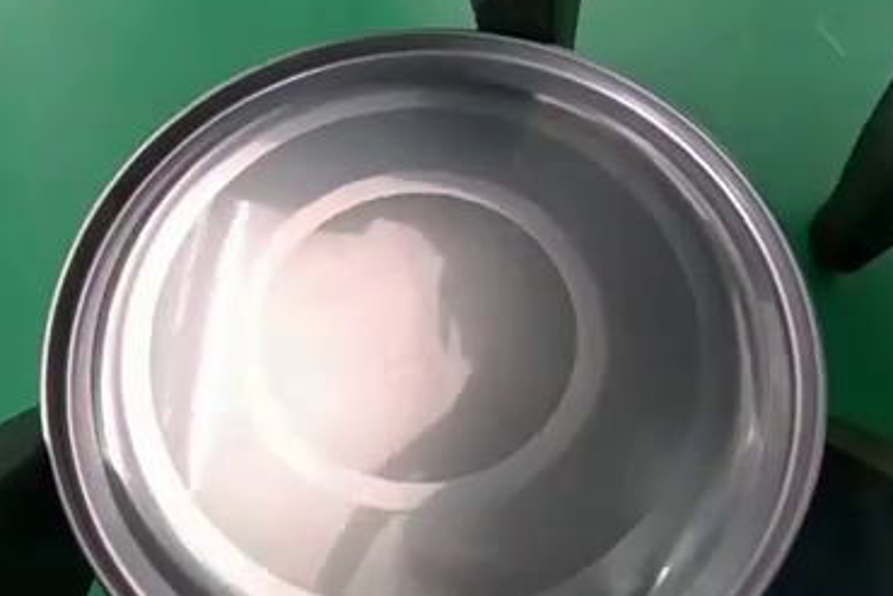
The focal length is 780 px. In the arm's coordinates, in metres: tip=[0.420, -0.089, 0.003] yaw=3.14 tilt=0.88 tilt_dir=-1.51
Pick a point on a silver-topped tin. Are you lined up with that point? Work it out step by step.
Silver-topped tin: at (435, 358)
Spot straight below the gripper: (424, 411)
Offset right in the picture ≈ 0.002 m
Offset up in the picture ≈ -0.002 m
Picture right, in the arm's axes = (cos(yaw), sin(yaw)) = (cos(3.14), sin(3.14)) = (-1.000, 0.002)
Picture up, in the arm's axes = (-sin(yaw), cos(yaw)) = (-0.002, -1.000)
Move = offset right × picture right + offset up × picture up = 0.002 × (-1.000, 0.002) + (-0.002) × (-0.002, -1.000) = (-0.002, 0.002) m
Goal = tip + move = (0.420, -0.089) + (-0.002, 0.002) = (0.418, -0.087) m
Length of the move = √((-0.002)² + 0.002²) = 0.003 m
Lined up (within 0.02 m)? 0.003 < 0.02, so yes
